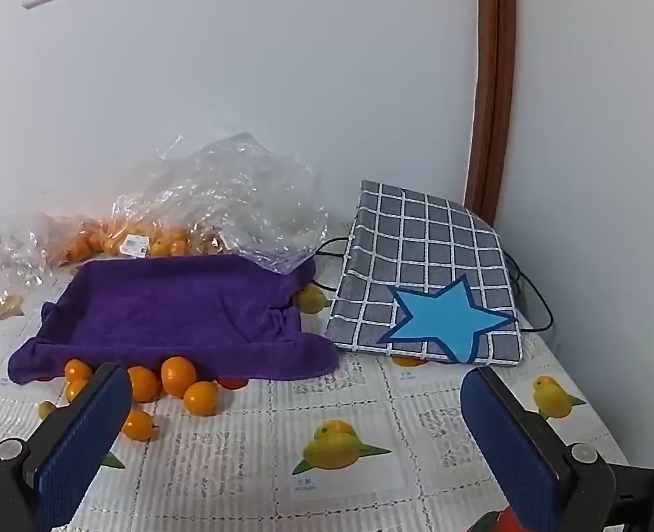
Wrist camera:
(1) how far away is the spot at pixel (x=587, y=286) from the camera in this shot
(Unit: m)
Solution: It's 0.464 m away.
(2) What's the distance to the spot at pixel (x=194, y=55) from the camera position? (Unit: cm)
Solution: Approximately 55.7 cm.
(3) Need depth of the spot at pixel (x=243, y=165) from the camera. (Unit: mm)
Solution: 611 mm from the camera.
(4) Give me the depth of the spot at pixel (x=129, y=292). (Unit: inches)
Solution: Roughly 20.8 in.
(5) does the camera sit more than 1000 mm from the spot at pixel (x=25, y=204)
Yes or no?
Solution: no
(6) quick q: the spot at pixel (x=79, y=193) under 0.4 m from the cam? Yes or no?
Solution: no
